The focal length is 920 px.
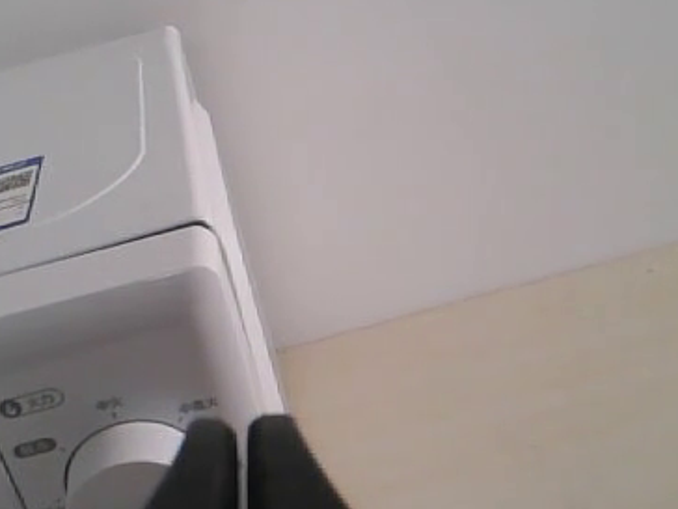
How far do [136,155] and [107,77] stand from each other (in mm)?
136

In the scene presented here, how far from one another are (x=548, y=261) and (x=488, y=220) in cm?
6.2

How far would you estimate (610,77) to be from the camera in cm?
63.3

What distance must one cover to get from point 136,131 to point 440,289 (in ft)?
1.161

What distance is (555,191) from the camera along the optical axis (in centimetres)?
66.8

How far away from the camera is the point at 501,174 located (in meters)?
0.652

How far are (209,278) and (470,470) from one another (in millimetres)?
327

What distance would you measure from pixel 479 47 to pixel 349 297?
0.198 m

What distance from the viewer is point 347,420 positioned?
24.21 inches

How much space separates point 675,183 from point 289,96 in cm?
28.9

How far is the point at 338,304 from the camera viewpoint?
67.7 centimetres

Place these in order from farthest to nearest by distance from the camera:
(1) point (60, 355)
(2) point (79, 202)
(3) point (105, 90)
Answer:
(3) point (105, 90) → (2) point (79, 202) → (1) point (60, 355)

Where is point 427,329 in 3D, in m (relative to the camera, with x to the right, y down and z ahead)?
(0.065, 0.055, 0.690)

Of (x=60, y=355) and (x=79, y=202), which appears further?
(x=79, y=202)

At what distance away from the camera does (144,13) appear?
54.8 centimetres

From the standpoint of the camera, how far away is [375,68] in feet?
1.953

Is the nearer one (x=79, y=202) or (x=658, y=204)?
(x=79, y=202)

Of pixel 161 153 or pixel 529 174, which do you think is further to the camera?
pixel 529 174

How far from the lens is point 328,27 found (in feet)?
1.889

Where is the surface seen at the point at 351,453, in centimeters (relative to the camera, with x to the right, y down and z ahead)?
(0.7, 12.5, 58.4)

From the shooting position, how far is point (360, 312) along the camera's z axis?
68.5 centimetres

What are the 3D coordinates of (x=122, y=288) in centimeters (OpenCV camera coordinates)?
(-6.4, 1.0, 26.4)

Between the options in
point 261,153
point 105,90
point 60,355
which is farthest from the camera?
point 261,153
